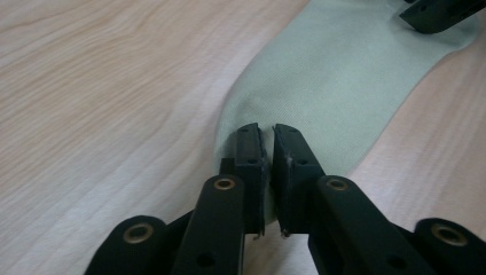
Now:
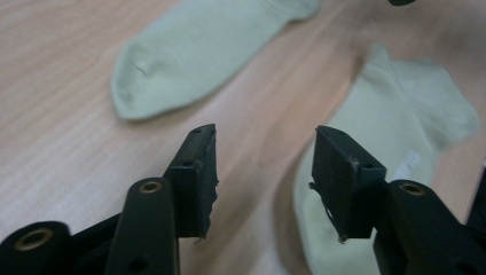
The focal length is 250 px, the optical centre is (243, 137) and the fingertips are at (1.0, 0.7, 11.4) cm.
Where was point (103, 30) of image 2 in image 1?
[173, 70]
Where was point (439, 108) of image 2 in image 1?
out of view
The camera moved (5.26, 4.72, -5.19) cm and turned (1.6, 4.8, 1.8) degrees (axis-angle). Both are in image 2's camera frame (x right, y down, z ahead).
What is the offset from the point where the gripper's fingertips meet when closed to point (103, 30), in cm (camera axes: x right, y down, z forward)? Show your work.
In image 1: (173, 70)
Lens distortion: small
Without the rotation = (173, 70) rotated by (-1.6, -4.8, -1.8) degrees = (148, 78)
Disparity in y = 78 - 30 = 48 px
Pixels from centre = 78 - 137 = -59 px
Depth = (focal length * move down - pixels from centre * move ahead) / disparity = (250 * 4.72 - (-59) * (-5.19)) / 48 = (1180 - 306.21) / 48 = 873.79 / 48 = 18.2 cm
Right of the camera ≈ -10.3 cm
Down from the camera ≈ -7.9 cm
Offset = (right, down, depth) - fingertips = (-10.3, -7.9, 18.2) - (1.0, 0.7, 11.4) = (-11.3, -8.6, 6.8) cm
Is that point where the fingertips would close? no
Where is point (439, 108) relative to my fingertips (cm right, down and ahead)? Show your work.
In image 1: out of view, so can't triangulate
Depth by eye ≈ 18.3 cm
Right of the camera ≈ 14.6 cm
Down from the camera ≈ -2.2 cm
Offset = (right, down, depth) - fingertips = (14.6, -2.2, 18.3) - (1.0, 0.7, 11.4) = (13.6, -2.9, 6.9) cm
Is that point where the fingertips would close? no
